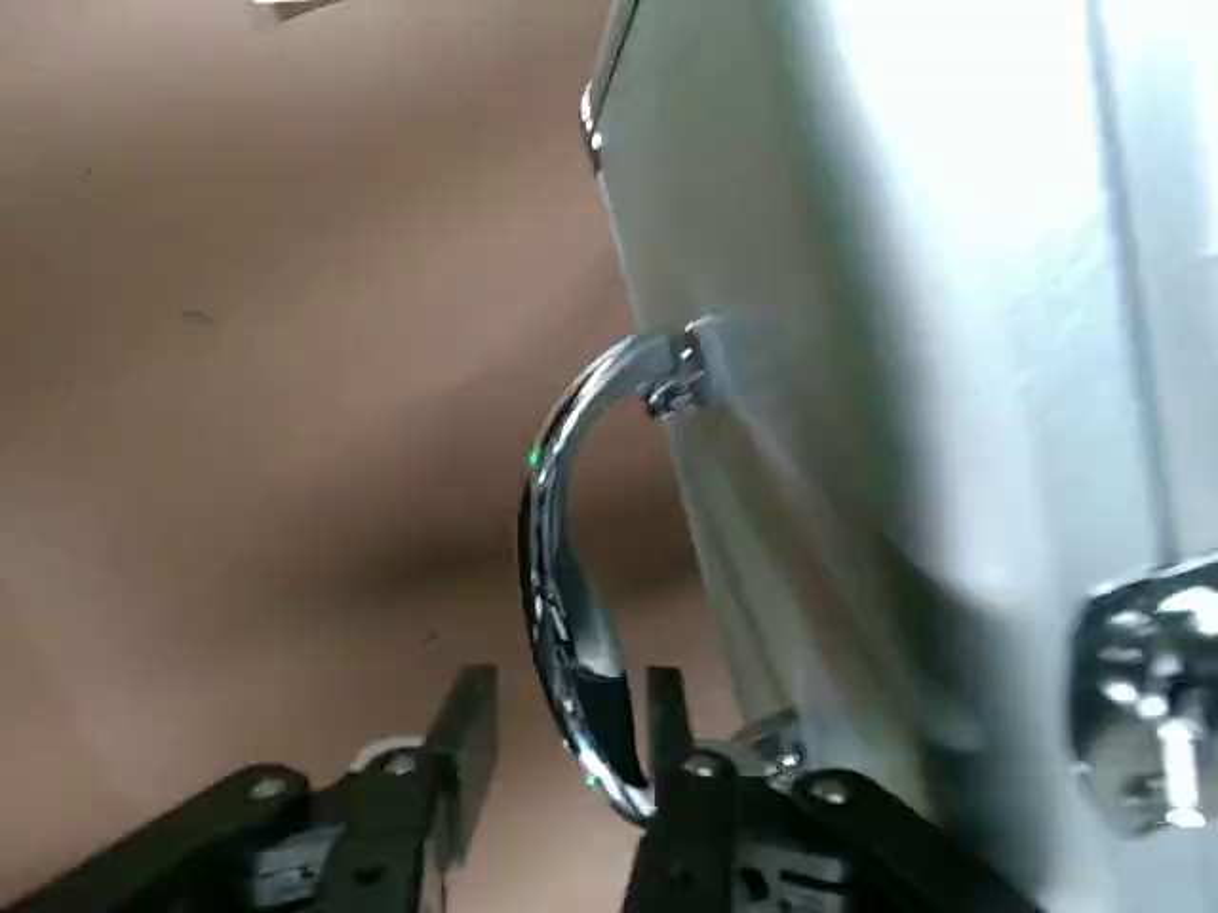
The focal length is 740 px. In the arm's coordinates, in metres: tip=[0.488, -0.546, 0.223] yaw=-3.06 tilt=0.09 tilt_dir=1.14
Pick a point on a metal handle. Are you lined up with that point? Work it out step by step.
Metal handle: at (657, 366)
Where the gripper would land: (573, 706)
Gap right in the image ~ 0.018 m
Gap up in the image ~ 0.069 m
Image right, in the arm's axes = (cos(yaw), sin(yaw)) = (cos(-3.06), sin(-3.06)) = (-0.997, -0.082)
Image up, in the arm's axes = (-sin(yaw), cos(yaw)) = (0.082, -0.997)
Move = gap right * image right + gap up * image up = 0.018 * (-0.997, -0.082) + 0.069 * (0.082, -0.997) = (-0.012, -0.070) m
Target = tip + move = (0.488, -0.546) + (-0.012, -0.070) = (0.476, -0.616) m
Distance to move = sqrt((-0.012)**2 + (-0.070)**2) = 0.071 m
Lined up (within 0.02 m)? 0.071 >= 0.02, so no
